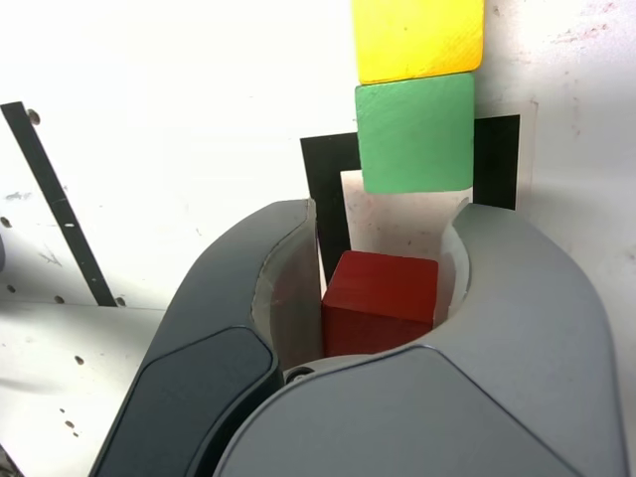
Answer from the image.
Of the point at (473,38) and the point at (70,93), the point at (70,93) is lower.
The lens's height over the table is 7.2 inches.
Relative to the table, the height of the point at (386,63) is 1.6 inches.
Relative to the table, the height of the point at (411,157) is 1.6 inches.
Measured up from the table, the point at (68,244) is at 0.0 inches.
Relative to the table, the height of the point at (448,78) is 1.5 inches.
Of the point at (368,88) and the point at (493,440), the point at (493,440) is higher.
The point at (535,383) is 5.3 inches above the table.
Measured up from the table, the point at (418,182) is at 1.6 inches.
